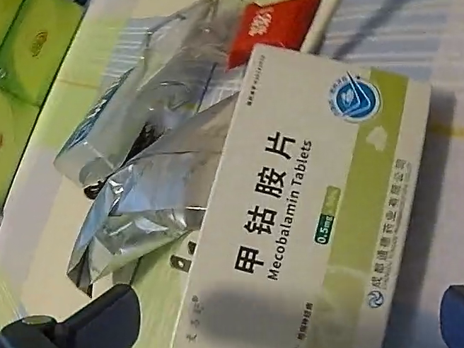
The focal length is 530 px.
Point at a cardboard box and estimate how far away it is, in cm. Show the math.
Position in the image: (299, 249)
Edge pixels: (209, 198), (403, 244)
Size in the image = sqrt((403 - 209)**2 + (244 - 198)**2) = 199 px
True size ~ 6.7 cm
Depth = focal length * true size / size in the image = 530 * 6.7 / 199 = 17.8 cm
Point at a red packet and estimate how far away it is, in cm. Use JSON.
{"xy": [283, 22], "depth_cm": 26.8}
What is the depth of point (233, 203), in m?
0.176
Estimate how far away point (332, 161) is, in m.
0.181
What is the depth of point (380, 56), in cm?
23.6
